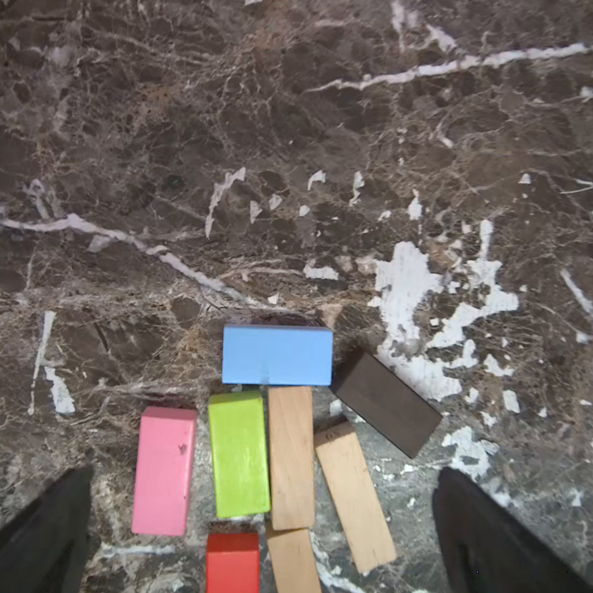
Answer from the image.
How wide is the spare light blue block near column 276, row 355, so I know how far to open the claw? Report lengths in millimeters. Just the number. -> 31
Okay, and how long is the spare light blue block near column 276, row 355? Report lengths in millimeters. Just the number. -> 60
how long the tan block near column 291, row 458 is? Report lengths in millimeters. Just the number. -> 75
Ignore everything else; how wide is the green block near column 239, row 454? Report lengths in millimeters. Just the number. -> 30
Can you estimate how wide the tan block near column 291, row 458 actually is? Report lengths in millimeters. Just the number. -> 24
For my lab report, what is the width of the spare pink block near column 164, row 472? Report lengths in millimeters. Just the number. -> 29
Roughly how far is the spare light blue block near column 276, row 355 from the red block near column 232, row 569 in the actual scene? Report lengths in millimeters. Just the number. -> 114
